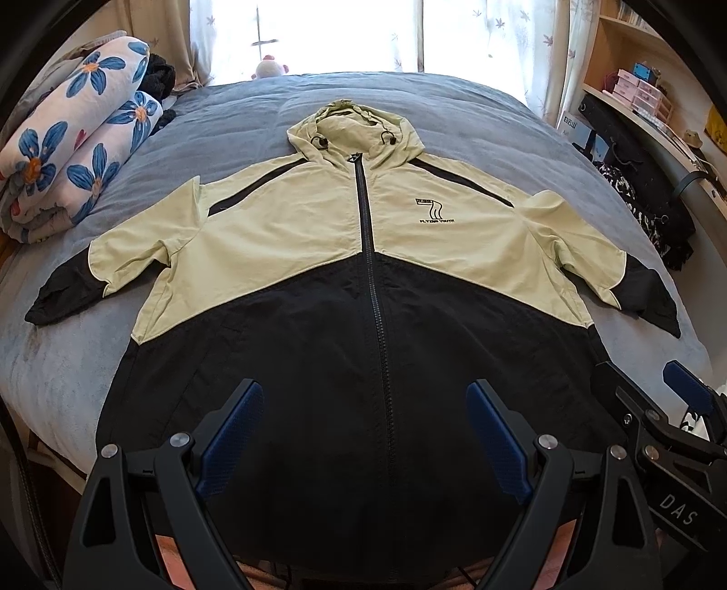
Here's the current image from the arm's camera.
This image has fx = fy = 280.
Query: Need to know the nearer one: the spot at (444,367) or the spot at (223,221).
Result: the spot at (444,367)
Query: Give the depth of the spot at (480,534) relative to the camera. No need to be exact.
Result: about 0.15 m
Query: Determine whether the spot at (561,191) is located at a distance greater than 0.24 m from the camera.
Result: yes
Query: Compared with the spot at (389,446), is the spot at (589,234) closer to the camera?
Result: no
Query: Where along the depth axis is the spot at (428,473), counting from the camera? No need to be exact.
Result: about 0.18 m
